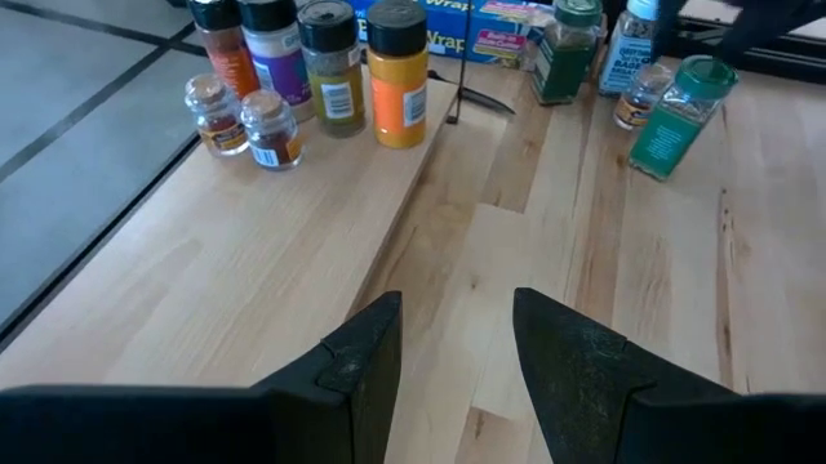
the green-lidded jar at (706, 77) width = 4.3 cm
